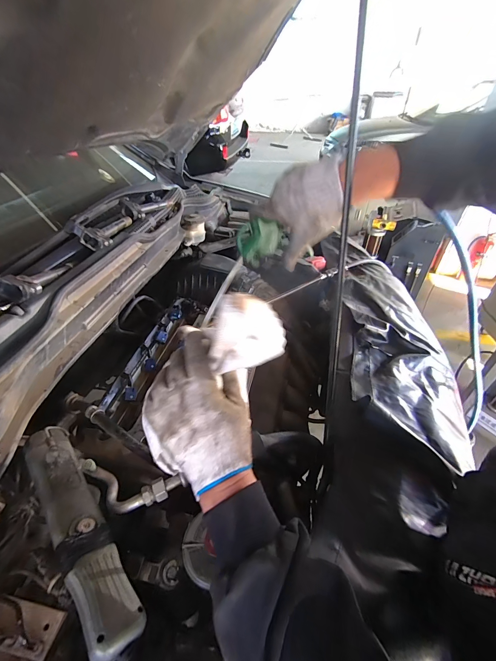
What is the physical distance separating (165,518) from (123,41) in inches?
28.89

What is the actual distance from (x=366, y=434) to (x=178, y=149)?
1.184 meters

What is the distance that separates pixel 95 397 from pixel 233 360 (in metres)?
1.224

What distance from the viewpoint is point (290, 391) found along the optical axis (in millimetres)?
750

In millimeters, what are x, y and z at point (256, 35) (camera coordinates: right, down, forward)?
(22, -757, 777)

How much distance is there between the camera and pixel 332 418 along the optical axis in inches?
20.30

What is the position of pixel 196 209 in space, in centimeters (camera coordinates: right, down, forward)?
(-18.7, -43.6, 108.6)

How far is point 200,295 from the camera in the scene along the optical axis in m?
0.990

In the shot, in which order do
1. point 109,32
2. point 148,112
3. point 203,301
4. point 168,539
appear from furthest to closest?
point 203,301 → point 148,112 → point 168,539 → point 109,32

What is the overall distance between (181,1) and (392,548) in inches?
32.33

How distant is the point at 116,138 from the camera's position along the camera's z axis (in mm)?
745

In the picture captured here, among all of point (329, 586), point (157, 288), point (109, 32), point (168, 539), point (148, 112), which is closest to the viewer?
point (329, 586)

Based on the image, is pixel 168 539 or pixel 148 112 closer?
pixel 168 539

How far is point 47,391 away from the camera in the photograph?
490 mm

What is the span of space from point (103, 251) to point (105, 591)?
580mm

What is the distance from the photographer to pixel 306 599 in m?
0.261

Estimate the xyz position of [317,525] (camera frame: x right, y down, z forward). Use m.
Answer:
(0.093, 0.261, 0.400)

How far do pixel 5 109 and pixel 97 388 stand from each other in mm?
1186

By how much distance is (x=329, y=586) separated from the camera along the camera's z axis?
0.275m

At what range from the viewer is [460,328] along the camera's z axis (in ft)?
7.990

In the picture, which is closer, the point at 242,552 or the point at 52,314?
the point at 242,552

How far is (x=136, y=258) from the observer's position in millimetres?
734
